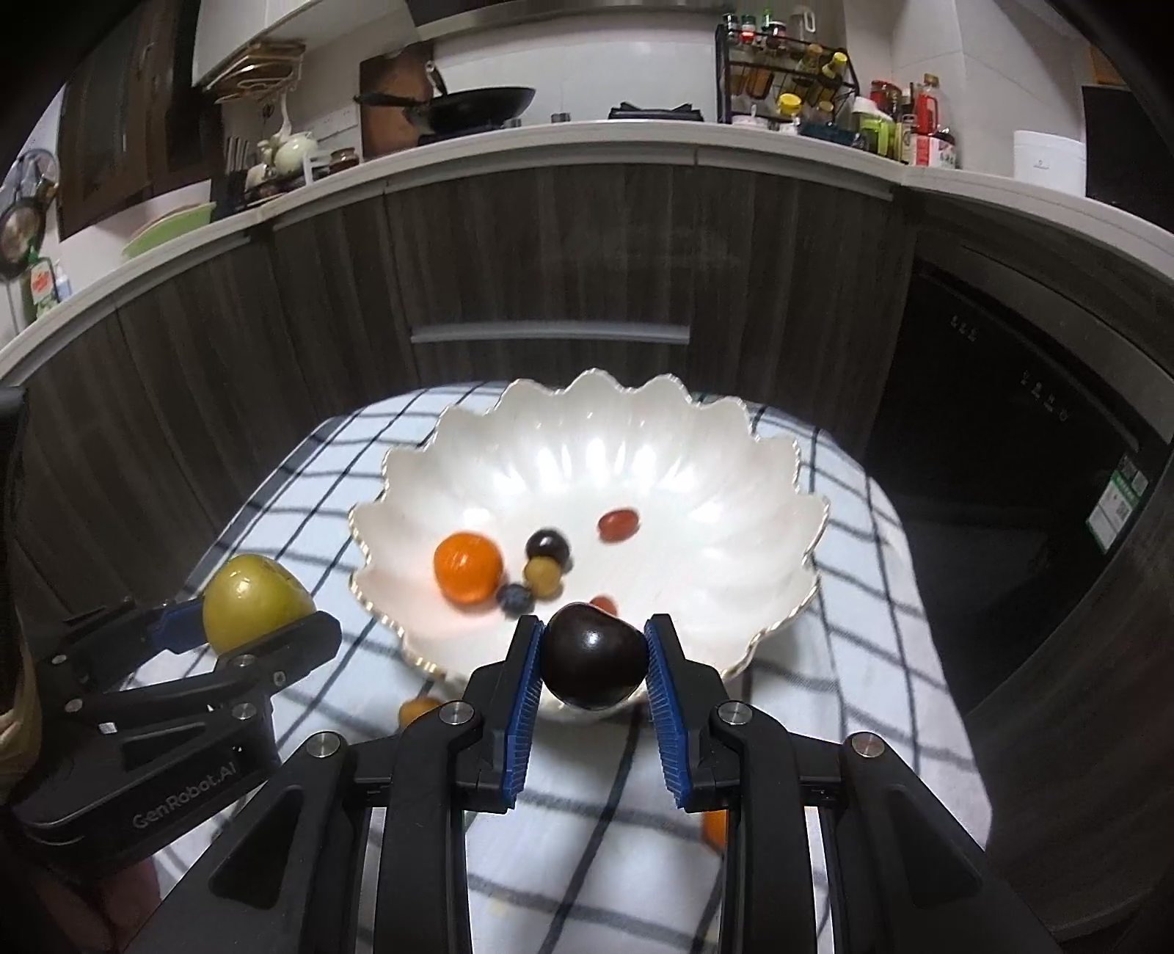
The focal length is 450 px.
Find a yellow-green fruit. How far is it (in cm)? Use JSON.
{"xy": [252, 612], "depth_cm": 11.6}
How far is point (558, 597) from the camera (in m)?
0.273
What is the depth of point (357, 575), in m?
0.210
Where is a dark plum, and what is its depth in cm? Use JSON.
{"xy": [593, 656], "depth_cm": 10.3}
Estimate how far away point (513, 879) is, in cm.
15.1
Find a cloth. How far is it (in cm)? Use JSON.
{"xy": [595, 844], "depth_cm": 16.6}
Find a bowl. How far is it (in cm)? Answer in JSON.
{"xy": [734, 469], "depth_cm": 31.1}
